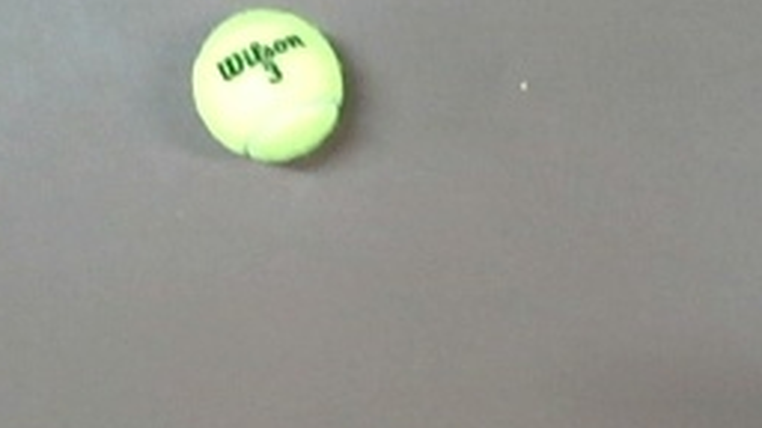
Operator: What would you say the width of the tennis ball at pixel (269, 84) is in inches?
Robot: 2.6
